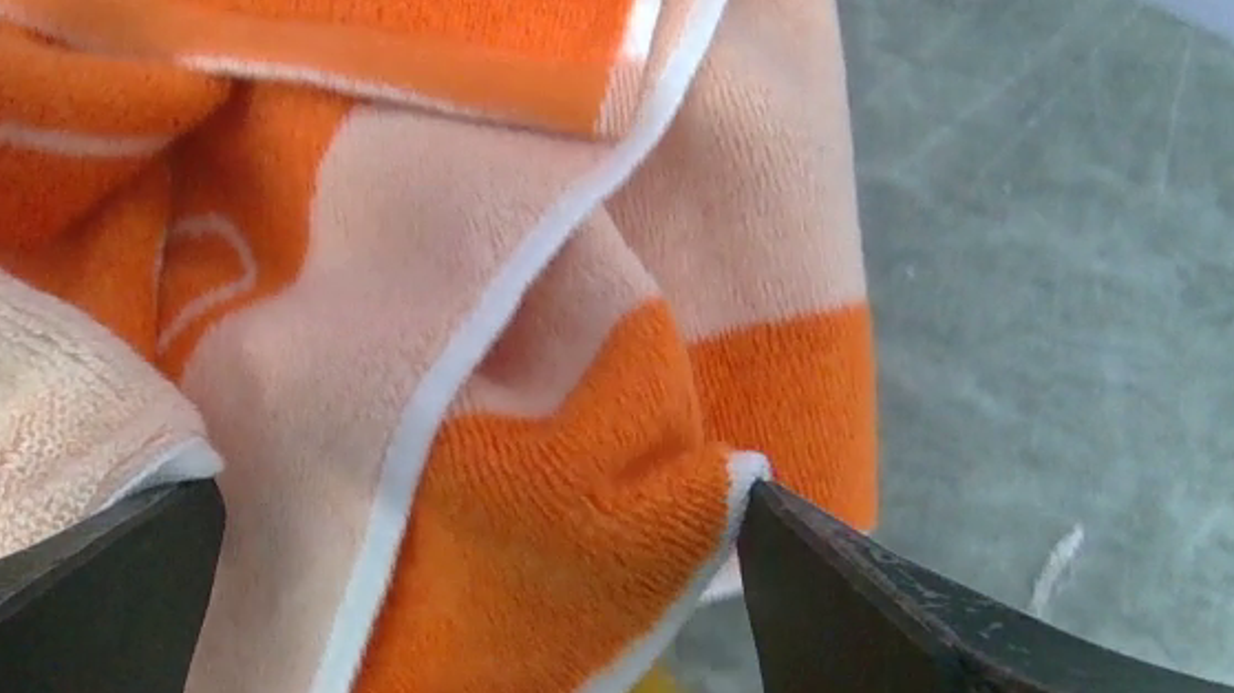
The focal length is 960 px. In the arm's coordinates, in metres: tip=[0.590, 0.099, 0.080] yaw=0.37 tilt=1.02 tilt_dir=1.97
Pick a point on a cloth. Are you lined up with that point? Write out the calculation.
Cloth: pixel (279, 171)
Where the gripper would land if lowered straight down: (474, 497)
Offset right in the image ≈ -0.037 m
Offset up in the image ≈ 0.056 m
Image right, in the arm's axes = (cos(yaw), sin(yaw)) = (cos(0.37), sin(0.37)) = (0.932, 0.362)
Image up, in the arm's axes = (-sin(yaw), cos(yaw)) = (-0.362, 0.932)
Move = offset right × image right + offset up × image up = -0.037 × (0.932, 0.362) + 0.056 × (-0.362, 0.932) = (-0.055, 0.039) m
Goal = tip + move = (0.590, 0.099) + (-0.055, 0.039) = (0.535, 0.138) m
Distance to move = √((-0.055)² + 0.039²) = 0.067 m
Lined up (within 0.02 m)? 0.067 ≥ 0.02, so no
